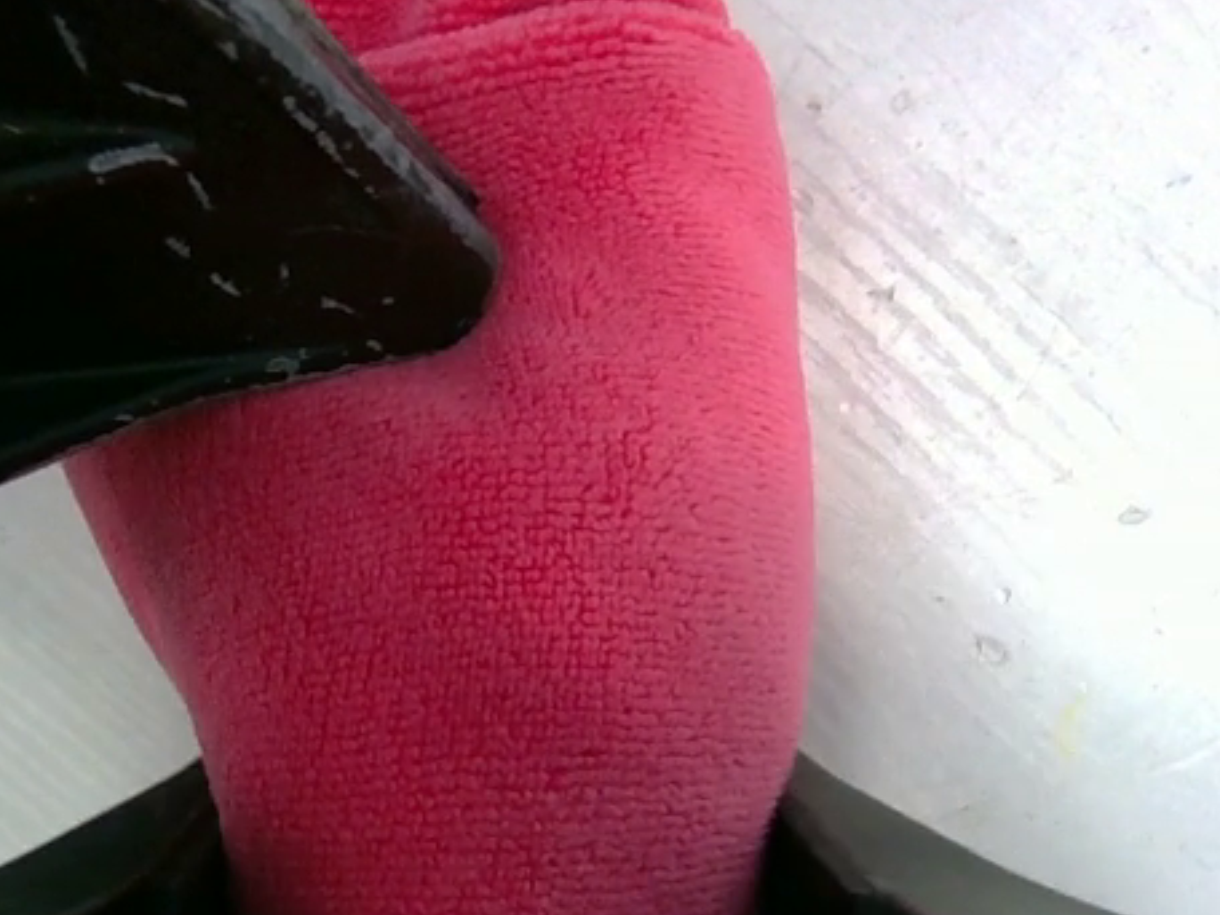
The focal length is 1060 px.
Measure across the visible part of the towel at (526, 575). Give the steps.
Actual size ≈ 6.9 cm
Opposite edges: (116, 575), (809, 575)
Size in pixels = 809 - 116 = 693 px
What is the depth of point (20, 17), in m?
0.058
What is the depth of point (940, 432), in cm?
13.9
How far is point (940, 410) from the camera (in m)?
0.139
